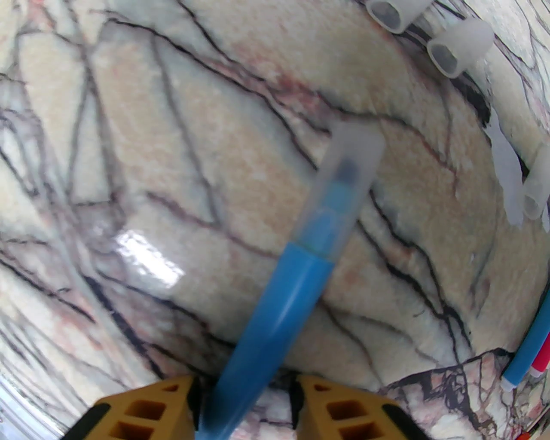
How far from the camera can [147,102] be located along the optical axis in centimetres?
7.9

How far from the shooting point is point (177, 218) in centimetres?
8.5

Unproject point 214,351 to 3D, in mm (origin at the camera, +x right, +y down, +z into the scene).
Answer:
(-11, 44, 91)

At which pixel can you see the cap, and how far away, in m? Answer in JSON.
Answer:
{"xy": [347, 171], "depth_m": 0.079}

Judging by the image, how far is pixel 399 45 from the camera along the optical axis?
0.072 metres

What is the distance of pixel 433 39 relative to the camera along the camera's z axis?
71 millimetres

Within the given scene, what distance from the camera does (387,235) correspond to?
0.271 feet

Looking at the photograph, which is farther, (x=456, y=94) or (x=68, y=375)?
(x=68, y=375)

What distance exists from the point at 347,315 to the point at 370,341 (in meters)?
0.015

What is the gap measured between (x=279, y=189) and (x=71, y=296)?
0.278 ft

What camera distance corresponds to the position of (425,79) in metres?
0.074

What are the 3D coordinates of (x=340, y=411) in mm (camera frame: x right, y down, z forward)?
(28, 57, 69)

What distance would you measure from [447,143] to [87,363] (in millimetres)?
161

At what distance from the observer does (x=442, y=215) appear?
0.081 meters

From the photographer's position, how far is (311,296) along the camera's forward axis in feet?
0.242

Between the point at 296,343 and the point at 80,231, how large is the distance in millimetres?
82

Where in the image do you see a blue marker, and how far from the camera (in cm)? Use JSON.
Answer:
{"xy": [283, 283], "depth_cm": 7.4}
